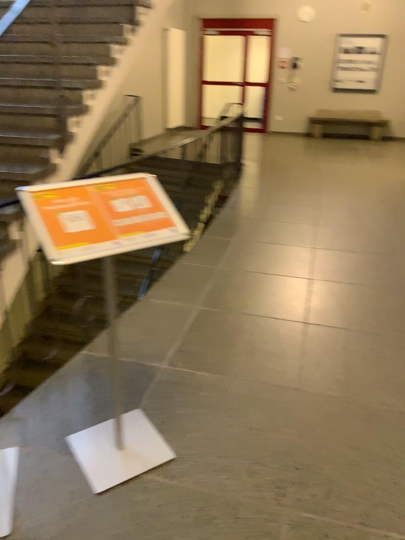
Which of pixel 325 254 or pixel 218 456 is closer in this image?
pixel 218 456

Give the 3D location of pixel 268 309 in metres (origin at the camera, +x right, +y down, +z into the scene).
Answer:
(0.43, 0.25, 2.97)

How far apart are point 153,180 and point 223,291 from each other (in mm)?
1673

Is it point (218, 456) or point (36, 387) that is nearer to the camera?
point (218, 456)

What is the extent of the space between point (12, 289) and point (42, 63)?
208 cm

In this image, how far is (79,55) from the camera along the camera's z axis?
3.74 meters

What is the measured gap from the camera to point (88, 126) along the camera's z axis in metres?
3.58

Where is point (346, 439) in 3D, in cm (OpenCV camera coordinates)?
(60, 71, 194)

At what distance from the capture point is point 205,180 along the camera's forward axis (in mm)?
4649

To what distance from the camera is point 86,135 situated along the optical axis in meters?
3.57

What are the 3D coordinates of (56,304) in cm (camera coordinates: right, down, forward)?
(-79, 19, 249)

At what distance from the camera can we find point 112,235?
4.59ft

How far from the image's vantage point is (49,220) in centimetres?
138

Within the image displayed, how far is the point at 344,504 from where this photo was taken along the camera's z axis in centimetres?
165

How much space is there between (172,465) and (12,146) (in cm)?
227

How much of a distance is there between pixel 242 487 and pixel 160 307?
1427 millimetres

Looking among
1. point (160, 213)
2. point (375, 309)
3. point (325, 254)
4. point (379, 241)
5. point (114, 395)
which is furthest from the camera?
point (379, 241)

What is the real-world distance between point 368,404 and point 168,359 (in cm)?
101

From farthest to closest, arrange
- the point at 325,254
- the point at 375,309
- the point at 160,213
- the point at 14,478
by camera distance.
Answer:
1. the point at 325,254
2. the point at 375,309
3. the point at 14,478
4. the point at 160,213

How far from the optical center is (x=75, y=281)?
253 centimetres

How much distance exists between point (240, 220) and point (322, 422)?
286 centimetres

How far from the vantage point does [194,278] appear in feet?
11.0

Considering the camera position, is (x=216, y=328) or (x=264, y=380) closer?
(x=264, y=380)
